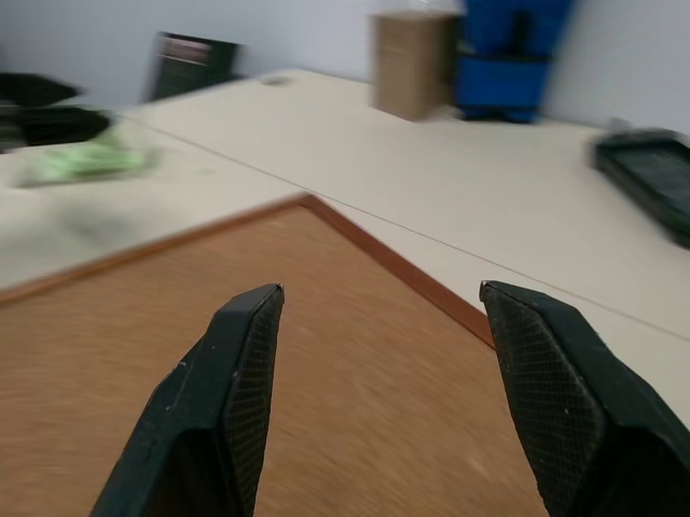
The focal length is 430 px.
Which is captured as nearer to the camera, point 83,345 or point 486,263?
point 83,345

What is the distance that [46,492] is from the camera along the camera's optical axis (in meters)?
0.184

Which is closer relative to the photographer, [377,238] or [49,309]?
[49,309]

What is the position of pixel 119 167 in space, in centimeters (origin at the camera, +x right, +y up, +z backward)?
(-25.9, 10.6, -49.2)

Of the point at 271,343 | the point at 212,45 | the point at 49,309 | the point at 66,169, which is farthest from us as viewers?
the point at 212,45

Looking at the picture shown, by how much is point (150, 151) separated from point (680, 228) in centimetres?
57.5

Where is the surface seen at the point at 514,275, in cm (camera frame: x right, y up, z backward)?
(13.3, -1.4, -32.2)

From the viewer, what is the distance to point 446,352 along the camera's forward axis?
0.249 m

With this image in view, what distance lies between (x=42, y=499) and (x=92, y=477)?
20 millimetres

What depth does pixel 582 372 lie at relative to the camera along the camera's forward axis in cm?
6.3

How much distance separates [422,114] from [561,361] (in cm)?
59.9

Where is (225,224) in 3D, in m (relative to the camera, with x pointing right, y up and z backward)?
(-0.102, 0.029, -0.378)

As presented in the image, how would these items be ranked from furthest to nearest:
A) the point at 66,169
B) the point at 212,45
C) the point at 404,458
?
the point at 212,45 > the point at 66,169 > the point at 404,458

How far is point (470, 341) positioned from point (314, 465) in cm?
11.9

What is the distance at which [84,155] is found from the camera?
0.494 metres

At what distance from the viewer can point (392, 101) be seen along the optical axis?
62.2cm

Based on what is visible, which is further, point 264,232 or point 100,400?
point 264,232

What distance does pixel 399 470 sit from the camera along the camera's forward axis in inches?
7.51

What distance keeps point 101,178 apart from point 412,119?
0.414m

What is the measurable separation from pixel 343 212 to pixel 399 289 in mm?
132

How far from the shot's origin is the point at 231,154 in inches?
21.03

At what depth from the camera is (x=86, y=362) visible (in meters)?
0.246

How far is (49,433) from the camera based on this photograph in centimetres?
20.8
